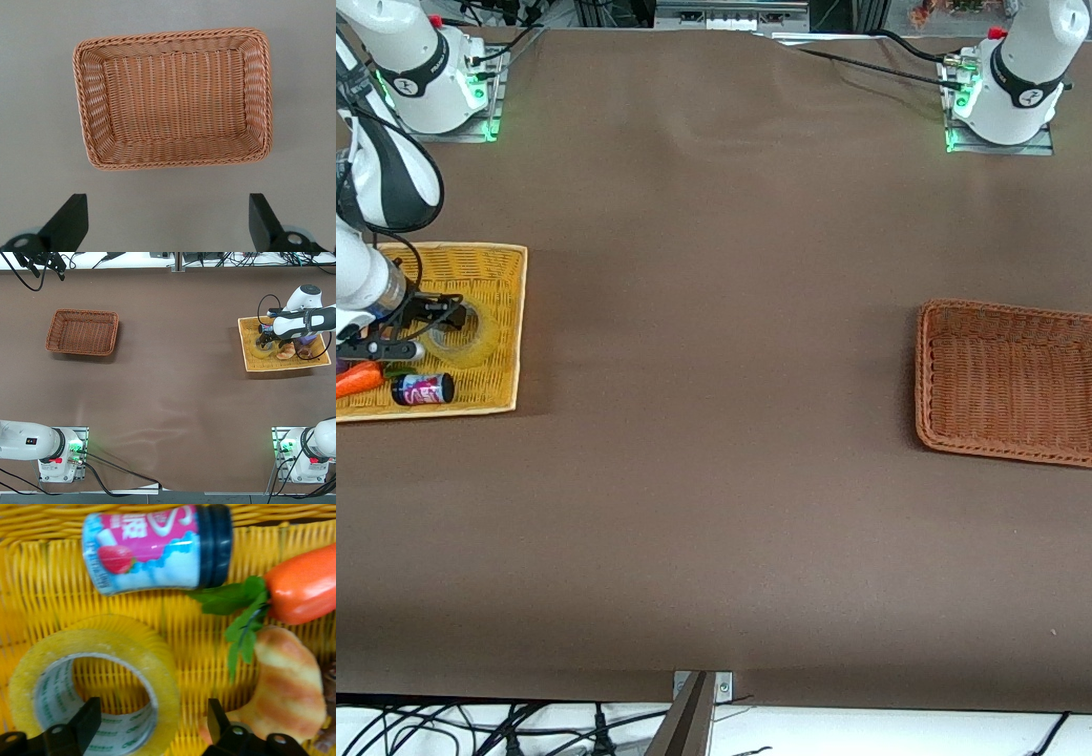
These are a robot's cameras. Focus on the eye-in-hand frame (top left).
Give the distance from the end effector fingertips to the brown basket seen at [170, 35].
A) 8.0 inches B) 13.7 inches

B

